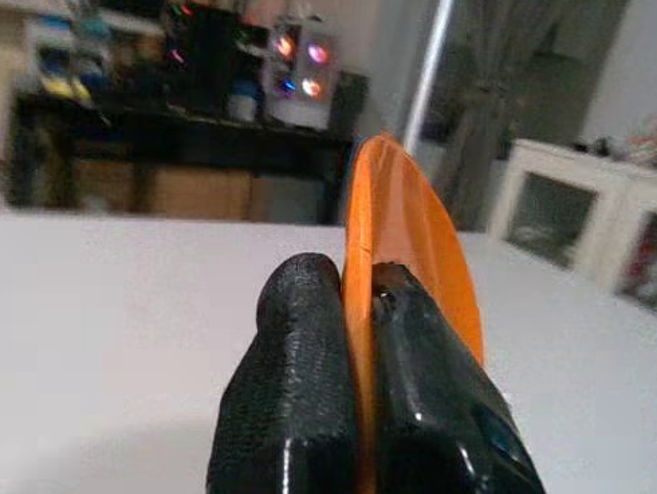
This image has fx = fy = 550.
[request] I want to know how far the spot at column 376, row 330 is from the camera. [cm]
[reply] Roughly 7.3 cm.
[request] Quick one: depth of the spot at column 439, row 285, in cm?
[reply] 20.9 cm, roughly.
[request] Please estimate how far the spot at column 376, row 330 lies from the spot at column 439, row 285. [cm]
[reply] About 14.1 cm, straight-line.
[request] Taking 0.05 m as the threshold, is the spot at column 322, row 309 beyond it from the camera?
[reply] Yep
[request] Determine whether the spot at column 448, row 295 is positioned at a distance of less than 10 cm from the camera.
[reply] Nope
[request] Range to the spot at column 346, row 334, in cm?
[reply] 7.3 cm or so.
